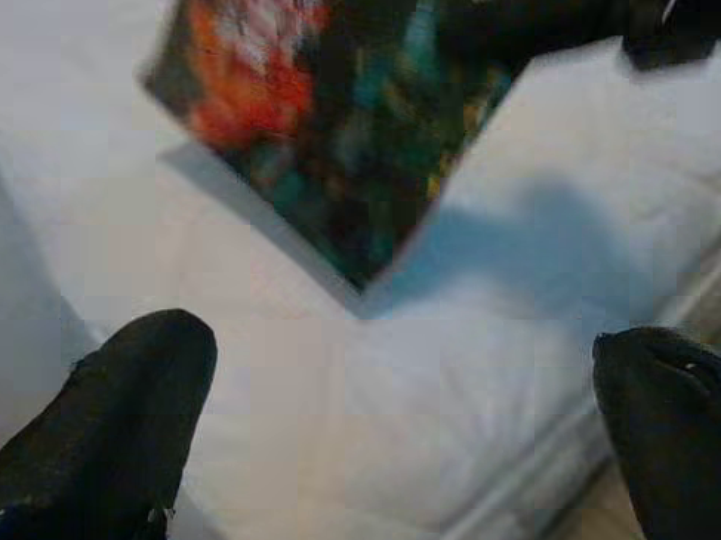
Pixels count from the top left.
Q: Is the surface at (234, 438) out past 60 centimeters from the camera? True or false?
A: False
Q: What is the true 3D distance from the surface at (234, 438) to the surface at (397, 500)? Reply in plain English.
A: 8 centimeters or so.
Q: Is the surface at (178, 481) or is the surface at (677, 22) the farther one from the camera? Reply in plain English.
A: The more distant is the surface at (677, 22).
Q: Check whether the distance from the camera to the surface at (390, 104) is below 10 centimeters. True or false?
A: False
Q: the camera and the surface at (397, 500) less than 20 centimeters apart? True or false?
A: False
